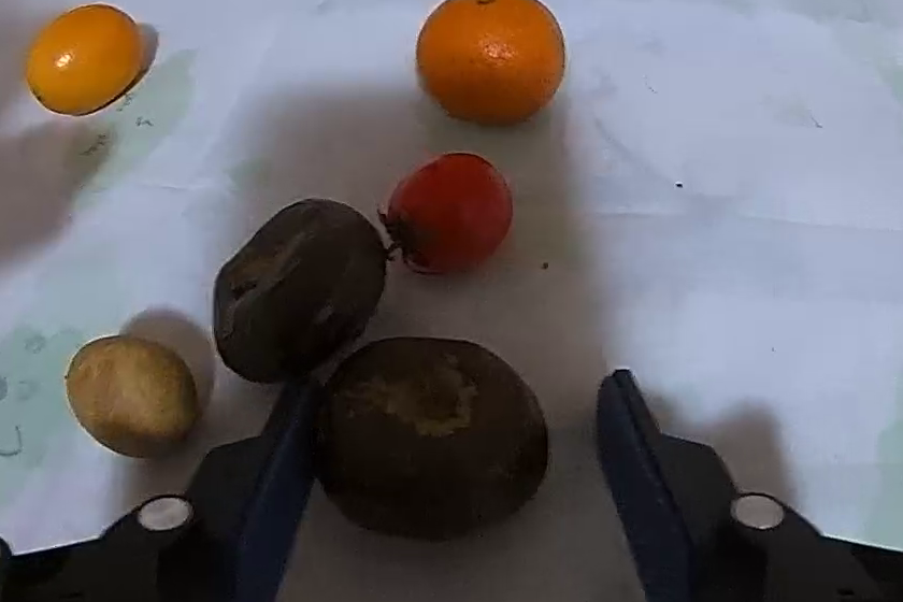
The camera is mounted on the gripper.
Hmm, which would you say is smaller in real life, the small tan fruit at x=130, y=388 or the large dark brown fruit at x=429, y=431?
the small tan fruit
To end up at the large dark brown fruit at x=429, y=431, should the small tan fruit at x=130, y=388 be nudged left or right?
right
